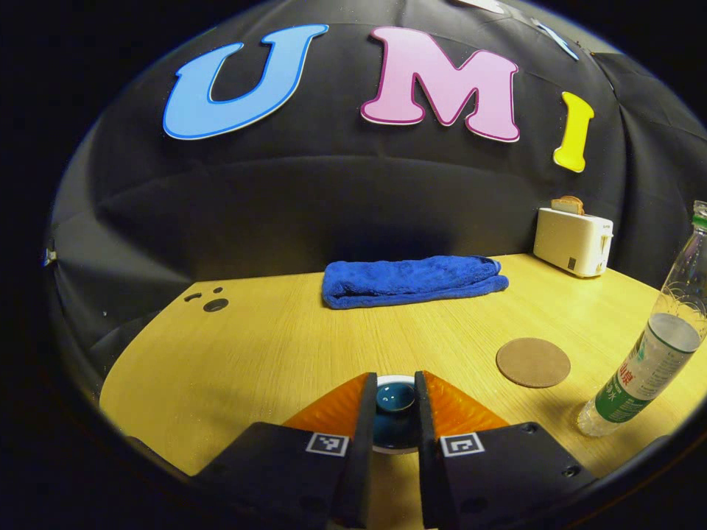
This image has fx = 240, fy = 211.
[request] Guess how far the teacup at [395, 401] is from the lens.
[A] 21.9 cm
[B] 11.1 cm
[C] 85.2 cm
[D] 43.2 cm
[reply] B
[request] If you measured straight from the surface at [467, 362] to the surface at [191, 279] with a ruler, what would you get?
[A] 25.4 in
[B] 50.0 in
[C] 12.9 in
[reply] A
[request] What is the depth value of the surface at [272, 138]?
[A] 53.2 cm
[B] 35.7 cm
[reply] B
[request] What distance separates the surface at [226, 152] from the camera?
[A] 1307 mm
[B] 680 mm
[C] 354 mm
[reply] C
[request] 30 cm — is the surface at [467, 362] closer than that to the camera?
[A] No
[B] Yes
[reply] B
